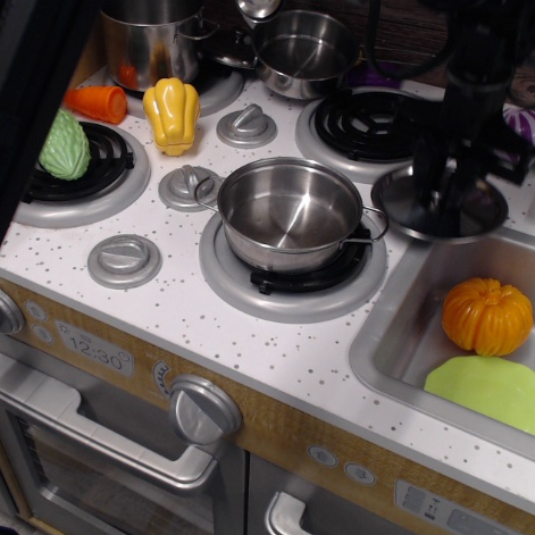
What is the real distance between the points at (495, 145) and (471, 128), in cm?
1.9
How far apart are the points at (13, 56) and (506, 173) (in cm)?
39.1
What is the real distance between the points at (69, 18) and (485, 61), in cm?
32.4
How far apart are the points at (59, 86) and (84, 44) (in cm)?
1.2
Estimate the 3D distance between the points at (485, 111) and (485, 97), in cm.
1.3
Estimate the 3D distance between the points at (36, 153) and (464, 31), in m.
0.324
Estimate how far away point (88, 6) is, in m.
0.170
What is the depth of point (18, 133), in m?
0.173
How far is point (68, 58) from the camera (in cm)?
17.4
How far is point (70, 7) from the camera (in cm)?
16.7
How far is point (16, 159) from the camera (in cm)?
17.6
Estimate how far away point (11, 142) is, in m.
0.173
